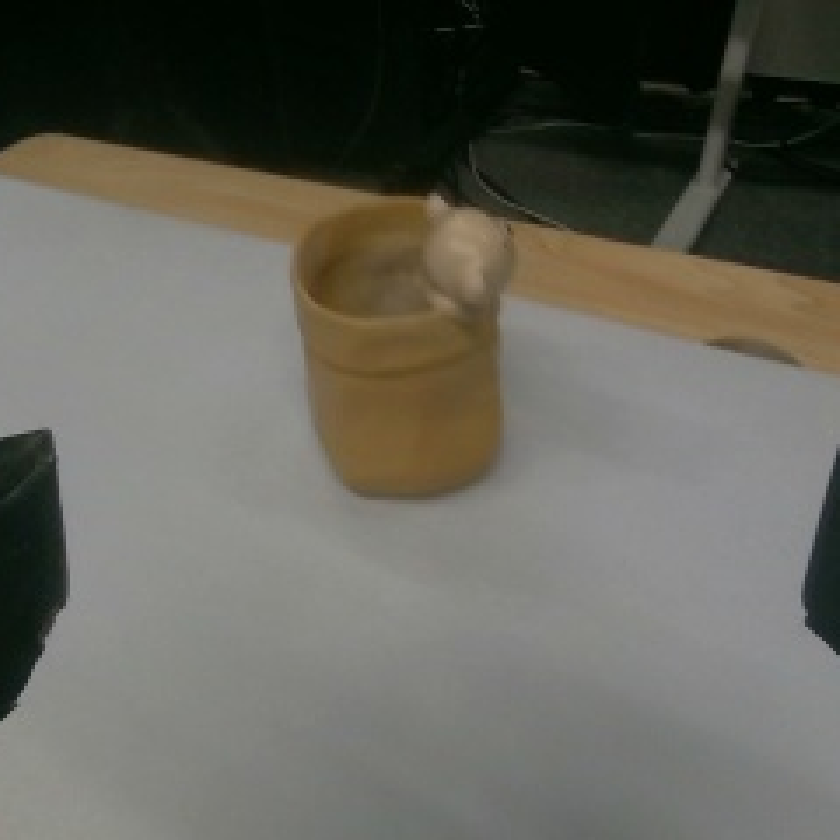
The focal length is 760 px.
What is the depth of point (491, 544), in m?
0.262
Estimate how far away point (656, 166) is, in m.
1.743
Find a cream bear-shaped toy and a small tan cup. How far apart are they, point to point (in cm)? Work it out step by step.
Cream bear-shaped toy: pixel (467, 257), depth ≈ 21.7 cm
Small tan cup: pixel (400, 369), depth ≈ 23.7 cm
Gap in the image plane ≈ 3.5 cm
Depth gap = 23.7 - 21.7 = 2.0 cm
Distance = sqrt(gap in the image plane^2 + depth gap^2) = sqrt(3.5^2 + 2.0^2) = 4.0 cm
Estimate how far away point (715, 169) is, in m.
1.574
